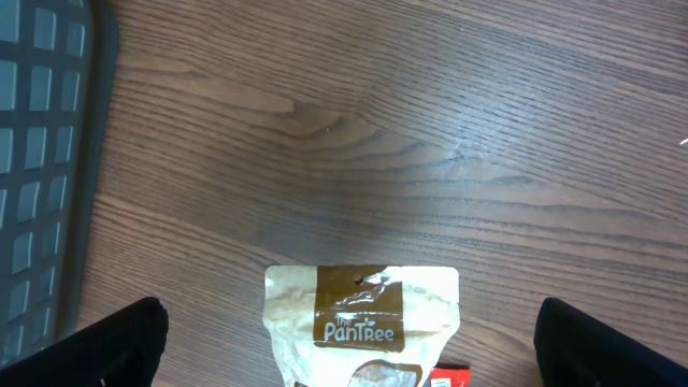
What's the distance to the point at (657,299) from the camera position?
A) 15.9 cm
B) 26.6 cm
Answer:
B) 26.6 cm
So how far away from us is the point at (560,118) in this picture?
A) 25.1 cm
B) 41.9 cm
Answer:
A) 25.1 cm
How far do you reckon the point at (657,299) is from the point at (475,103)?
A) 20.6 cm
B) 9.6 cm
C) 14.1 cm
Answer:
A) 20.6 cm
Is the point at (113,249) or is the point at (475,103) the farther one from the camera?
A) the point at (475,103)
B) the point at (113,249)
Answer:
B) the point at (113,249)
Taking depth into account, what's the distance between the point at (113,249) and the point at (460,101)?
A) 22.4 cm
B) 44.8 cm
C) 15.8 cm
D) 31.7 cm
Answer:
D) 31.7 cm
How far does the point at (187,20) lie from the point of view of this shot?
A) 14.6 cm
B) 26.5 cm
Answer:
B) 26.5 cm
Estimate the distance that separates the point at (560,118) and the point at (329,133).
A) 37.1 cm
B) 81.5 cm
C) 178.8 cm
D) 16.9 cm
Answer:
D) 16.9 cm
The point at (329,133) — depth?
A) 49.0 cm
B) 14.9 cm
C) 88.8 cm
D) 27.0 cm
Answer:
D) 27.0 cm
